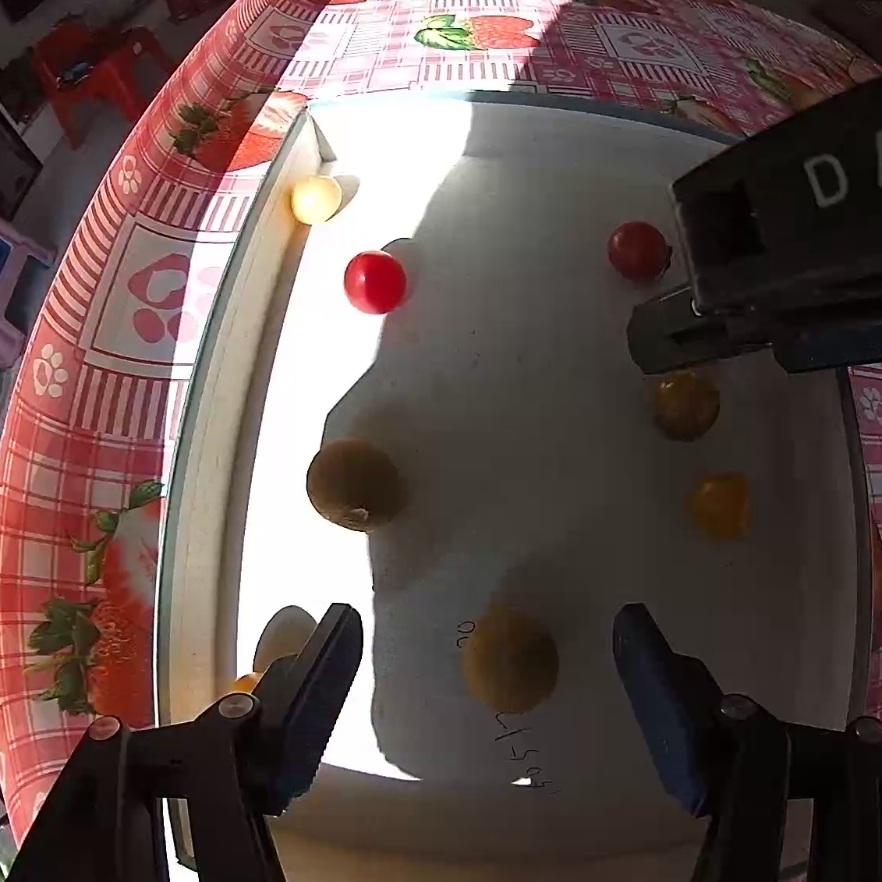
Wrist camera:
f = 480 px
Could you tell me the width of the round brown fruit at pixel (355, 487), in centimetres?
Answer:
A grasp on the round brown fruit at pixel (355, 487) requires a jaw opening of about 2.8 centimetres.
